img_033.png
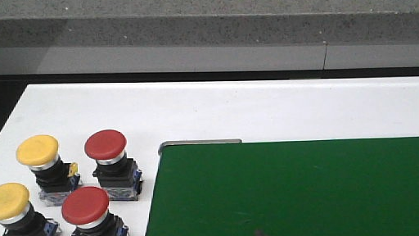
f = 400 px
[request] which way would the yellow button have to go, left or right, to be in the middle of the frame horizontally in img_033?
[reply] Right
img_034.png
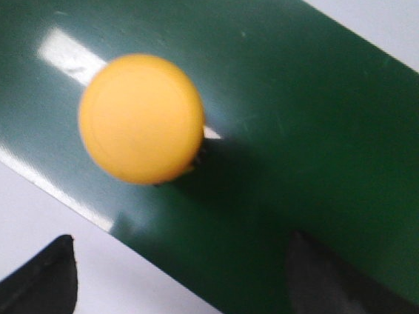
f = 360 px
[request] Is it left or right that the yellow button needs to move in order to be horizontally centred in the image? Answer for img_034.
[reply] Right
